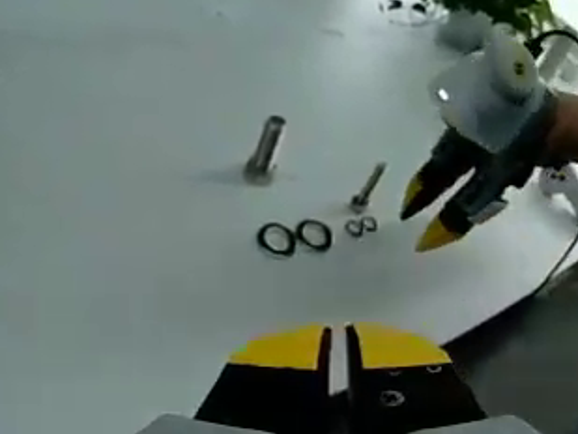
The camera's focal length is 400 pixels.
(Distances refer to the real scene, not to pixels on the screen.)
Could you work out the distance between the point at (275,326) and the point at (384,94)? A straight line from the point at (275,326) to the point at (384,94) would be 0.436m long.
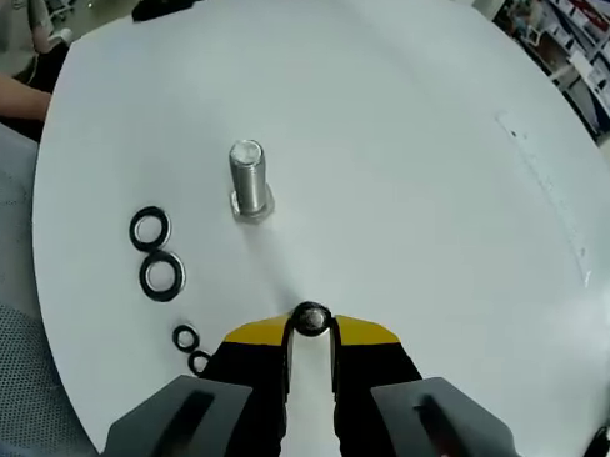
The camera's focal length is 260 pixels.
Could you work out the distance between the point at (246,124) and the point at (391,164)? A straight line from the point at (246,124) to the point at (391,164) would be 0.133m long.
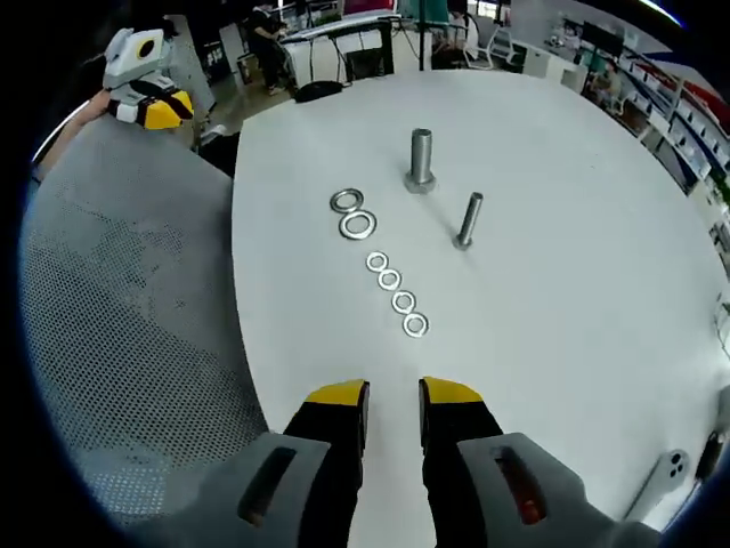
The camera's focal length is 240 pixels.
Could you work out the distance between the point at (208,308) and the point at (510,186)? A straight line from the point at (208,308) to the point at (510,186) would be 0.352m long.
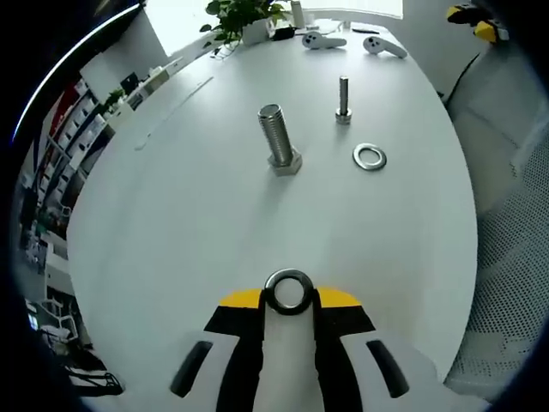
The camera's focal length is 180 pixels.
Could you work out the distance between the point at (401,208) and the point at (396,277)? A straight line from the point at (401,208) to the point at (396,277) would be 0.061m long.
